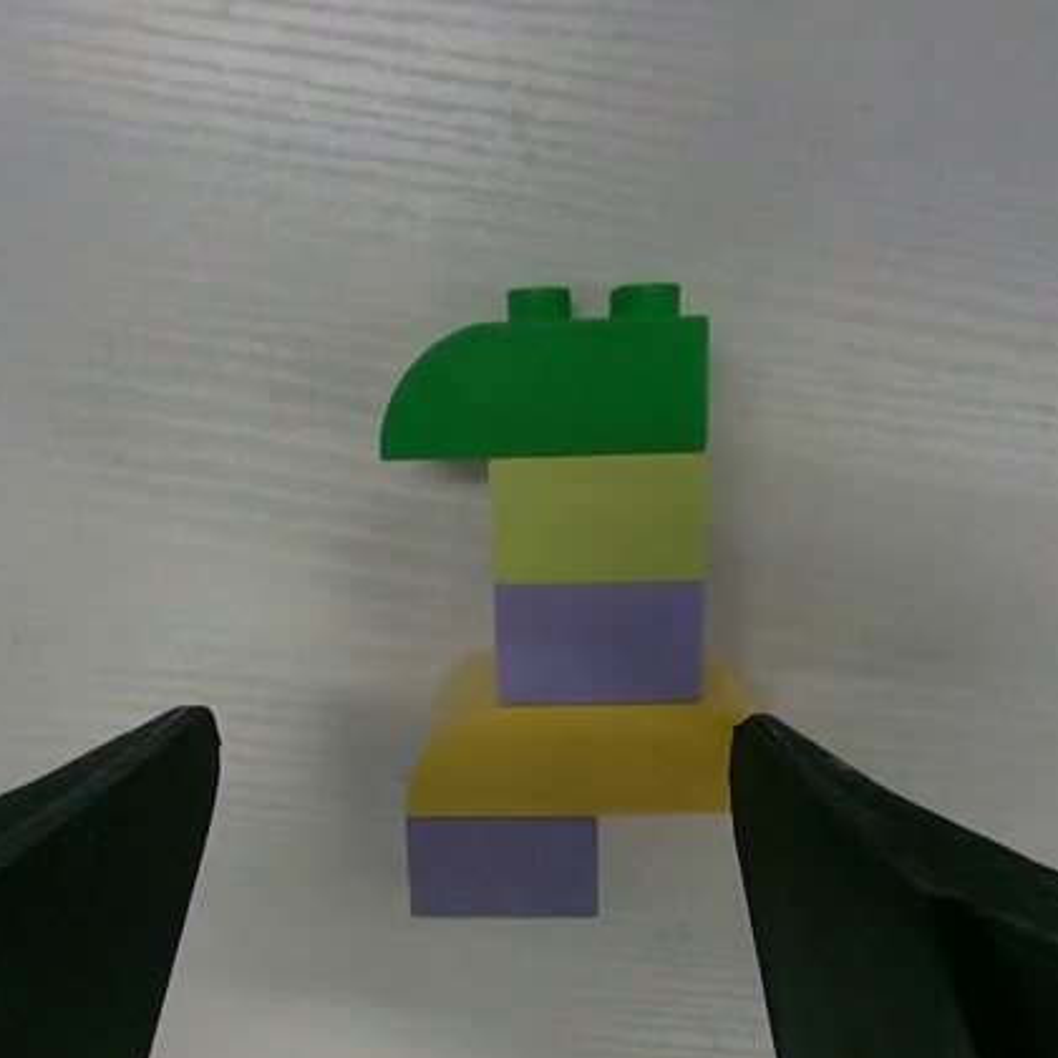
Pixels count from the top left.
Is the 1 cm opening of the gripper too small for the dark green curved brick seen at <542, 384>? Yep.
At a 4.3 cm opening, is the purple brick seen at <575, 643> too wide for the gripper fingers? Nope.
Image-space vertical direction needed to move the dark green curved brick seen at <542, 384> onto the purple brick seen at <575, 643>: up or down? down
